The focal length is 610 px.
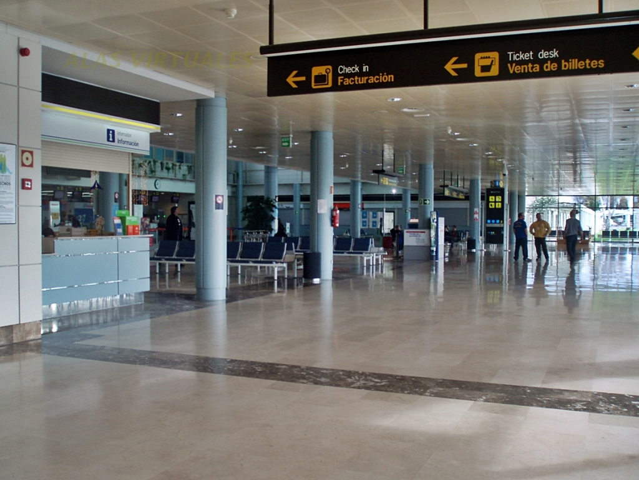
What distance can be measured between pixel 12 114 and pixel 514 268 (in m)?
15.8

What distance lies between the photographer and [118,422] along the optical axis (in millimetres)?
4297

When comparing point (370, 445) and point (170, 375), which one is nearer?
point (370, 445)

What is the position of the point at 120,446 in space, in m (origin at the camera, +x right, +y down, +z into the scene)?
(-1.26, 1.30, 3.83)

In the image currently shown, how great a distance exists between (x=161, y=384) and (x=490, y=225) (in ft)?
91.5

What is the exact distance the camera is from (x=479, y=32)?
482cm

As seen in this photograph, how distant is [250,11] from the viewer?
6648 millimetres

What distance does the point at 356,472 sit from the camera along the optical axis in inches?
135

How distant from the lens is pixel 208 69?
364 inches

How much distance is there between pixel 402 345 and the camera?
703cm

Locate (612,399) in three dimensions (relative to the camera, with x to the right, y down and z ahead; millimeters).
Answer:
(2362, 1285, 4891)

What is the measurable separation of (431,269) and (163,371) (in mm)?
14264

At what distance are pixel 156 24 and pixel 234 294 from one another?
6.16m

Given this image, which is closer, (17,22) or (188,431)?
(188,431)

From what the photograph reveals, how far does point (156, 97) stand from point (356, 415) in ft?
26.4

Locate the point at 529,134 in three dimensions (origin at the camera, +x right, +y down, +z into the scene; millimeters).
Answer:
(5470, -2755, 15805)

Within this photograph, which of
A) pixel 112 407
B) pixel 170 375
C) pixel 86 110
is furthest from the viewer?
pixel 86 110

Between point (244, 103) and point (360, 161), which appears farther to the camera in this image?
point (360, 161)

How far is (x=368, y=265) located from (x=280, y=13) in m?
14.4

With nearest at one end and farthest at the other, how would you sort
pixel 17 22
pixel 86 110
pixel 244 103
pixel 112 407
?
pixel 112 407
pixel 17 22
pixel 86 110
pixel 244 103

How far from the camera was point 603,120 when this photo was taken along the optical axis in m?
13.5

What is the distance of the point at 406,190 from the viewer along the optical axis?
44.0m

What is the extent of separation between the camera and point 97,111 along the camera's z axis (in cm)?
955
